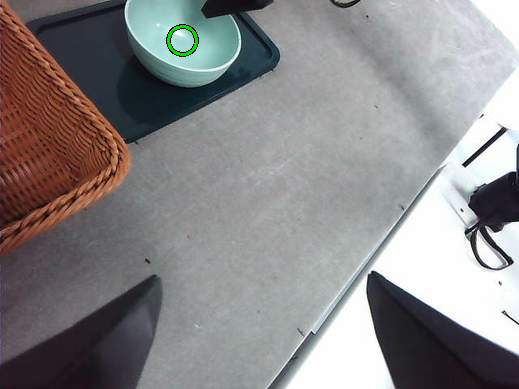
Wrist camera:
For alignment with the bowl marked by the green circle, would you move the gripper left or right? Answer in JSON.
{"answer": "left"}
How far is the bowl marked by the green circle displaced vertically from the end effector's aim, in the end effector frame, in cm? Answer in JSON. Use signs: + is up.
{"up_cm": 9}
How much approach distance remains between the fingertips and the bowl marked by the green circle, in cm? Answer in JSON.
{"answer_cm": 38}
